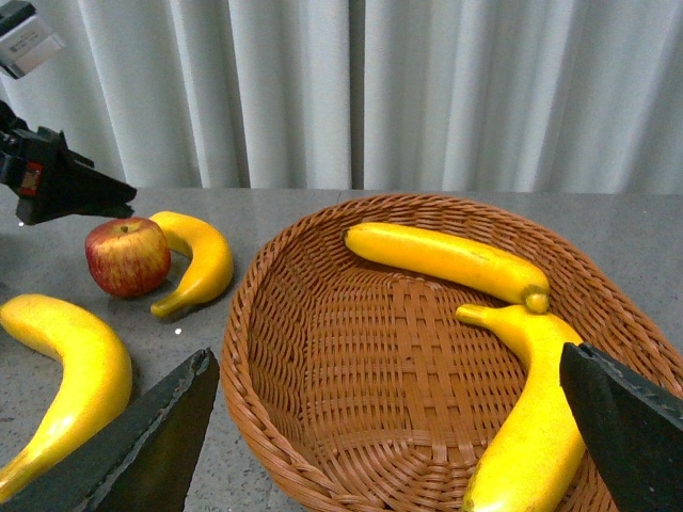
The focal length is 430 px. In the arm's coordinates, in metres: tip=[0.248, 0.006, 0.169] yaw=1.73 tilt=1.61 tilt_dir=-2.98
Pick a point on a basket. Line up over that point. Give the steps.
Basket: pixel (368, 400)
Where the gripper would land: below the picture
Offset right in the picture: about 0.005 m
Offset up in the picture: about 0.124 m
Picture right, in the arm's axes = (cos(yaw), sin(yaw)) = (cos(1.73), sin(1.73)) = (-0.159, 0.987)
Picture up, in the arm's axes = (-sin(yaw), cos(yaw)) = (-0.987, -0.159)
Move = offset right * picture right + offset up * picture up = 0.005 * (-0.159, 0.987) + 0.124 * (-0.987, -0.159) = (-0.123, -0.015) m
New position = tip + move = (0.248, 0.006) + (-0.123, -0.015) = (0.125, -0.009) m
Distance to move = sqrt((-0.123)^2 + (-0.015)^2) = 0.124 m
Lined up already (within 0.02 m)? 0.124 >= 0.02, so no
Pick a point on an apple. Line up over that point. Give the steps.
Apple: pixel (126, 250)
Where the gripper would land: below the picture
Offset right in the picture: about -0.199 m
Offset up in the picture: about 0.250 m
Picture right, in the arm's axes = (cos(yaw), sin(yaw)) = (cos(1.73), sin(1.73)) = (-0.159, 0.987)
Picture up, in the arm's axes = (-sin(yaw), cos(yaw)) = (-0.987, -0.159)
Move = offset right * picture right + offset up * picture up = -0.199 * (-0.159, 0.987) + 0.250 * (-0.987, -0.159) = (-0.215, -0.236) m
New position = tip + move = (0.248, 0.006) + (-0.215, -0.236) = (0.033, -0.230) m
Distance to move = sqrt((-0.215)^2 + (-0.236)^2) = 0.319 m
Lined up already (within 0.02 m)? 0.319 >= 0.02, so no
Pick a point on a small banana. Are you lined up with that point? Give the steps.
Small banana: pixel (527, 466)
Where the gripper would land: below the picture
Offset right in the picture: about 0.074 m
Offset up in the picture: about 0.050 m
Picture right, in the arm's axes = (cos(yaw), sin(yaw)) = (cos(1.73), sin(1.73)) = (-0.159, 0.987)
Picture up, in the arm's axes = (-sin(yaw), cos(yaw)) = (-0.987, -0.159)
Move = offset right * picture right + offset up * picture up = 0.074 * (-0.159, 0.987) + 0.050 * (-0.987, -0.159) = (-0.061, 0.065) m
New position = tip + move = (0.248, 0.006) + (-0.061, 0.065) = (0.187, 0.071) m
Distance to move = sqrt((-0.061)^2 + 0.065^2) = 0.089 m
Lined up (within 0.02 m)? 0.089 >= 0.02, so no
